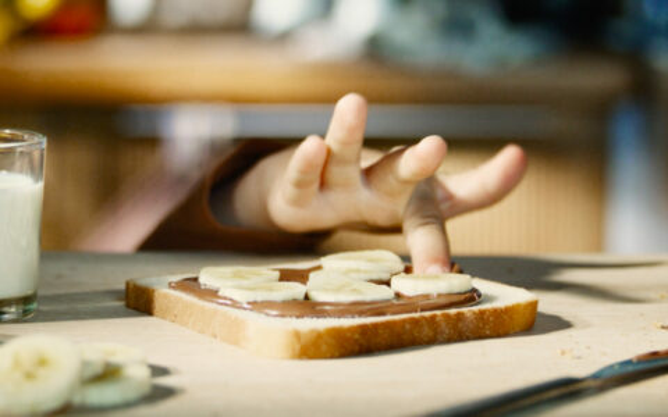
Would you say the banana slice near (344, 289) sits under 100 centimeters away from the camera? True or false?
true
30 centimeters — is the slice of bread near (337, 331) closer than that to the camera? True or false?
false
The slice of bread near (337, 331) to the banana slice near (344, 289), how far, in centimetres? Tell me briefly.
Somewhere around 3.5 centimeters.
